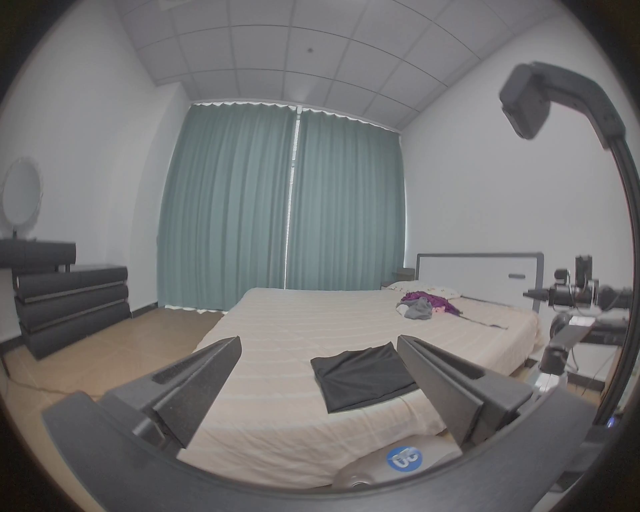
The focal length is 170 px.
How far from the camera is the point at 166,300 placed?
5.570 ft

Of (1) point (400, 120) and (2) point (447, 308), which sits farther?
(1) point (400, 120)

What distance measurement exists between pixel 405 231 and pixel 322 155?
1.589m

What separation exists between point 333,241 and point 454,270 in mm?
1422

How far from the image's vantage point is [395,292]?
1780 mm

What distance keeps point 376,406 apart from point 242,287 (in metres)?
1.890

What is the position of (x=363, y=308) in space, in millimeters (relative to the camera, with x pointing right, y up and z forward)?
(305, -364, 1151)

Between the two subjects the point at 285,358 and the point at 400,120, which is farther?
the point at 400,120

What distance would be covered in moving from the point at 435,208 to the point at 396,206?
629 millimetres

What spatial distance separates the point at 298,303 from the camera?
4.052ft

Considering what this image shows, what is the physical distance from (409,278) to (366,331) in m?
1.691

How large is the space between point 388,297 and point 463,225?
107.8 cm

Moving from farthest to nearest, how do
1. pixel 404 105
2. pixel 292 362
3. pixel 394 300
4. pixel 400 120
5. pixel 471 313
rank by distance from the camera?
pixel 400 120
pixel 404 105
pixel 394 300
pixel 471 313
pixel 292 362

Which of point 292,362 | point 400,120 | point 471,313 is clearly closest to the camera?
point 292,362

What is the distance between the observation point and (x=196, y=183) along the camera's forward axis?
5.756 feet

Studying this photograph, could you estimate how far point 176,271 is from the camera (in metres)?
1.731

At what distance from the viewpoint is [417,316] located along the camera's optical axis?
907 mm

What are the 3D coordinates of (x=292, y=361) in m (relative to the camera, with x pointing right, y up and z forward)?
(-0.085, -0.332, 0.492)

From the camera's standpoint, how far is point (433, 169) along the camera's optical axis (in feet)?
5.779

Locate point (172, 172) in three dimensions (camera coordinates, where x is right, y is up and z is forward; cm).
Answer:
(-189.0, 107.2, 166.0)

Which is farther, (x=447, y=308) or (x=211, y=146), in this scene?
(x=211, y=146)

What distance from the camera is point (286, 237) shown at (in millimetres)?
2002

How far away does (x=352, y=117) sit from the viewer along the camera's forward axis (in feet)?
7.120
